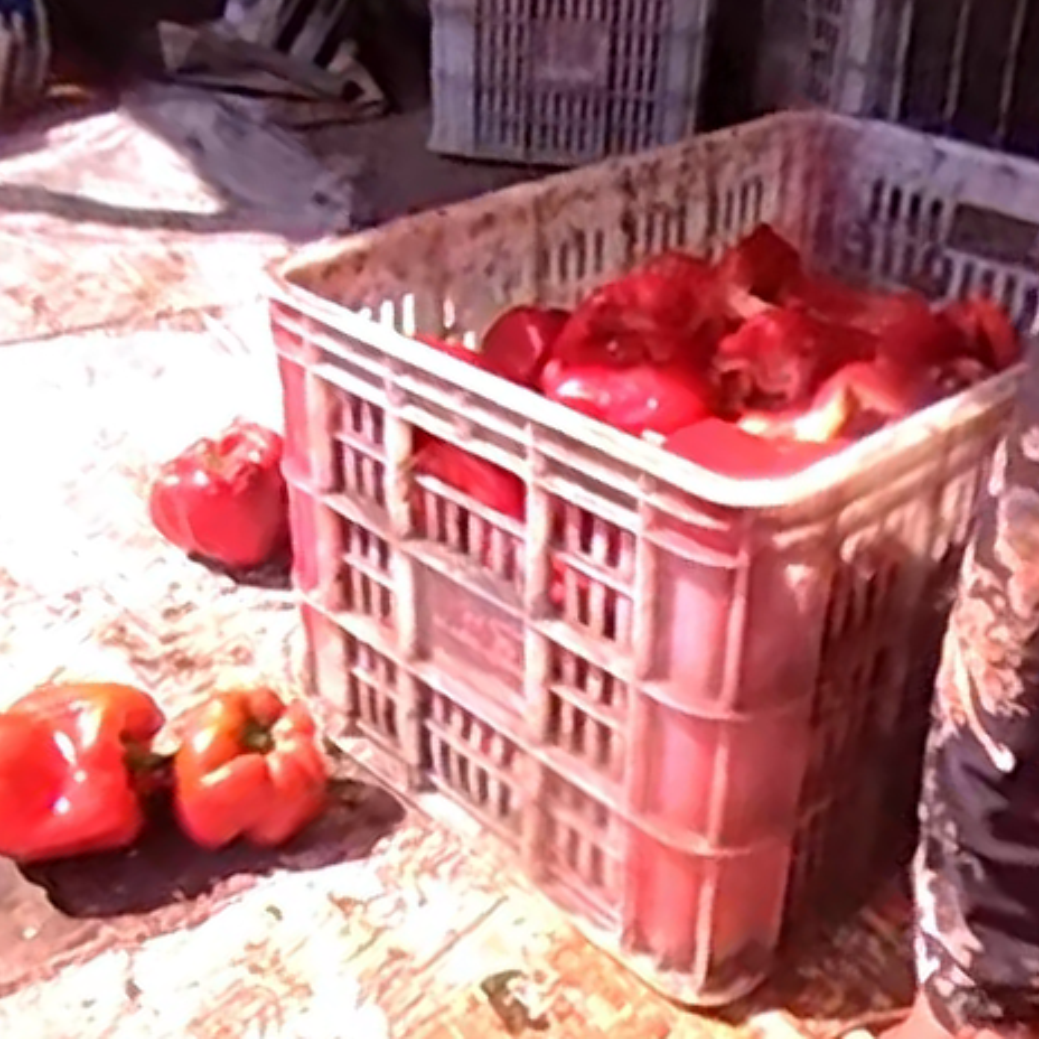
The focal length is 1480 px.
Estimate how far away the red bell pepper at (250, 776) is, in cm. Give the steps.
Edges: (257, 684), (256, 844)
True size ≈ 8.8 cm
Size in the image = √((257 − 256)² + (844 − 684)²) = 160 px
Distance from the camera = focal length × true size ÷ size in the image = 1480 × 8.8 ÷ 160 = 81.4 cm
